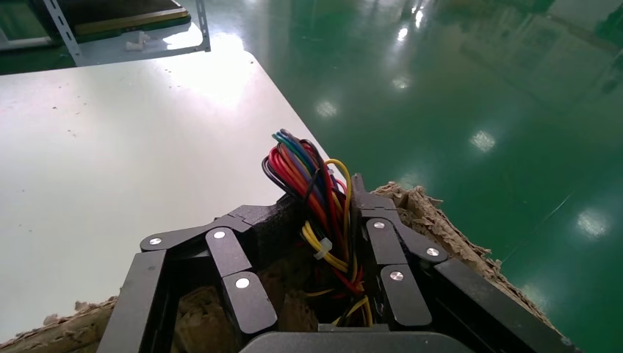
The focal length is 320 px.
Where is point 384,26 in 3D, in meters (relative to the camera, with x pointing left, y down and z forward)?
(-0.589, -1.275, 2.657)

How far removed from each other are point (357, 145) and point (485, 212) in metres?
0.69

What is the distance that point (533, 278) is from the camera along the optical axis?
1275mm

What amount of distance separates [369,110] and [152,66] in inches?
53.82

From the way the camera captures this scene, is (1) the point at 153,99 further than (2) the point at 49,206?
Yes

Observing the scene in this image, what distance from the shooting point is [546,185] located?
1612mm

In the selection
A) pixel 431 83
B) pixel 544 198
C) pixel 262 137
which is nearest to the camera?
pixel 262 137

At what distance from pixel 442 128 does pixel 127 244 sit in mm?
1767

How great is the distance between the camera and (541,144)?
5.962 feet

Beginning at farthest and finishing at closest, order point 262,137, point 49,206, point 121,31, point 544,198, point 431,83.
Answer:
point 431,83
point 544,198
point 121,31
point 262,137
point 49,206

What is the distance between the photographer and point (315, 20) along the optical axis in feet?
8.63

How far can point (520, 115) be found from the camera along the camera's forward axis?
6.501 feet

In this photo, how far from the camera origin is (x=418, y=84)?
2.13m

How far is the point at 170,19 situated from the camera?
1373 millimetres

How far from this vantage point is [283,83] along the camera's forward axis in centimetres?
200.8

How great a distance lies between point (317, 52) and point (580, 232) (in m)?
1.86

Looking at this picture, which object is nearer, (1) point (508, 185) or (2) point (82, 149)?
(2) point (82, 149)

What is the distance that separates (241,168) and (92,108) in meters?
0.33

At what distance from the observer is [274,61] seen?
2.18m

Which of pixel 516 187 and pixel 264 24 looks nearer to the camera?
pixel 516 187

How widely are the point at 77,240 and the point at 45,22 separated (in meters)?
1.26

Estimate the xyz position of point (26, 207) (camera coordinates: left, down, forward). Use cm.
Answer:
(41.6, 3.9, 46.0)

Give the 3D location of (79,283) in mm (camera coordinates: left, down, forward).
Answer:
(291, 129, 395)
